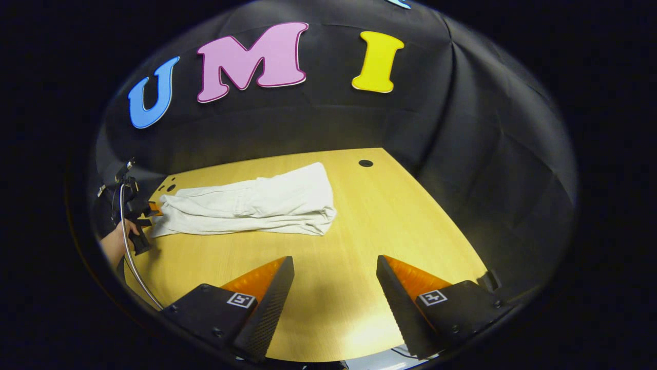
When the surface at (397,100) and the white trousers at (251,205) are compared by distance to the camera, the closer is the white trousers at (251,205).
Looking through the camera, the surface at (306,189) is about 42.9 cm away.
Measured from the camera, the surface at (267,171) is 56.8 cm away.
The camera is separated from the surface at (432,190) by 72.2 cm.
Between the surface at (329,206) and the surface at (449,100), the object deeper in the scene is the surface at (449,100).
